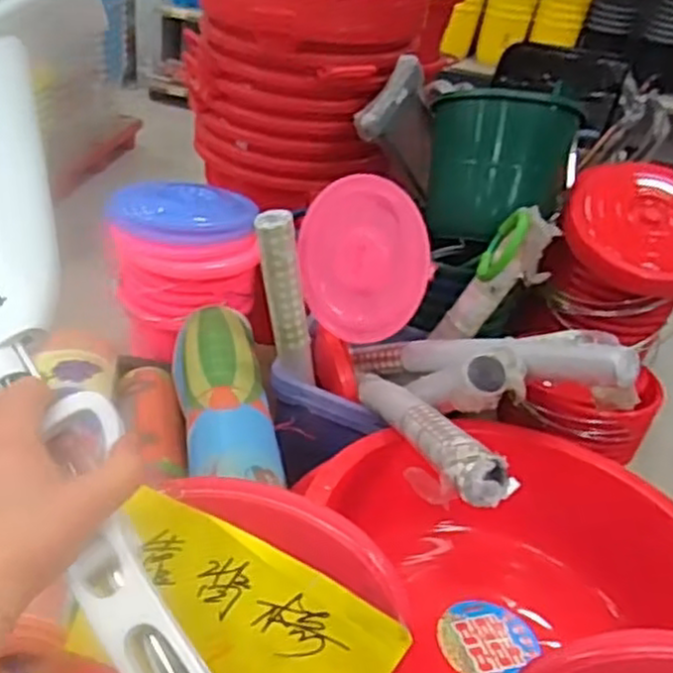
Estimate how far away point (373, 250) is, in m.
1.488
